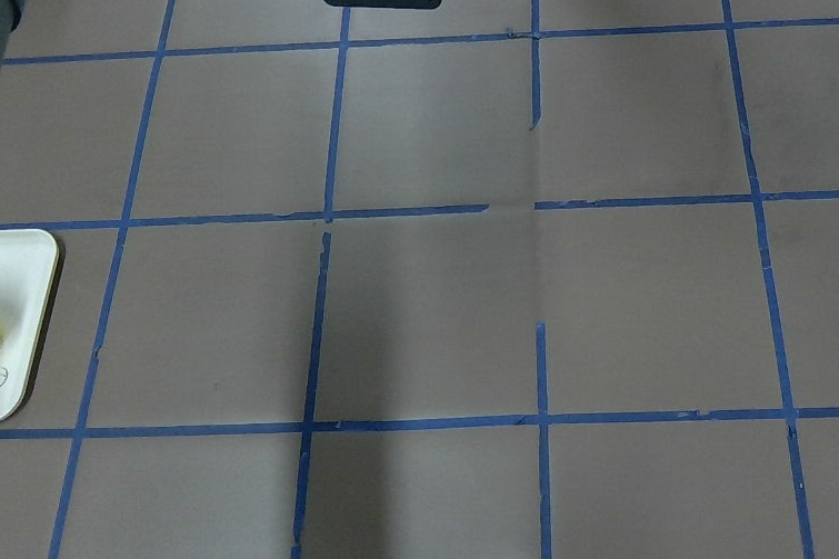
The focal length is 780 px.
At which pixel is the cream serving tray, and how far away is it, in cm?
(11, 273), 87.9 cm
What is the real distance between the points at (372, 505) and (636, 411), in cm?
27.6
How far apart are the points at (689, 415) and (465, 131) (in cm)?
41.2
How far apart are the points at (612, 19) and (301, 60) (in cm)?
39.9
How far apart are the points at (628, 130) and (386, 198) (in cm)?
29.6
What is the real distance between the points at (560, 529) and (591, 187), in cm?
36.8
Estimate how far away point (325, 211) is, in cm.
89.8
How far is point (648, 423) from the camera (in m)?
0.777
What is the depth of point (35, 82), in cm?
99.5
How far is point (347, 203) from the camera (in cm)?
89.9
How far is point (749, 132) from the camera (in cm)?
90.6
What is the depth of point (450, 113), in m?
0.943
